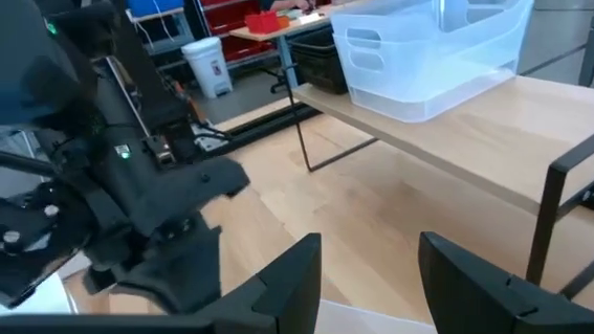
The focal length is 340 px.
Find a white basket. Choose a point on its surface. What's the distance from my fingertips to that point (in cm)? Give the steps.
Where the fingertips would meet: pixel (369, 244), depth ≈ 10.9 cm
White basket: pixel (430, 48), depth ≈ 29.8 cm
Forward = object depth - fingertip depth = 29.8 - 10.9 = 18.9 cm
Right of the fingertips ≈ 7.2 cm
Down from the fingertips ≈ -14.1 cm
Straight-line distance = √(forward² + right² + down²) = √(18.9² + 7.2² + (-14.1)²) = 24.7 cm
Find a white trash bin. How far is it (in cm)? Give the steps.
Position in the image: (203, 52)
Opposite edges: (195, 72), (225, 63)
Size in pixels = √((225 - 195)² + (72 - 63)²) = 31 px
Actual size ≈ 32.1 cm
Depth = focal length × actual size / size in pixels = 340 × 32.1 / 31 = 352.1 cm
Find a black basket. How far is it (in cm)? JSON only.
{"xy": [317, 69], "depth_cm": 44.3}
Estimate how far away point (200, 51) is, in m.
3.380
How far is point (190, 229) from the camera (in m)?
0.209
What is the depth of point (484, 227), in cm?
41.0
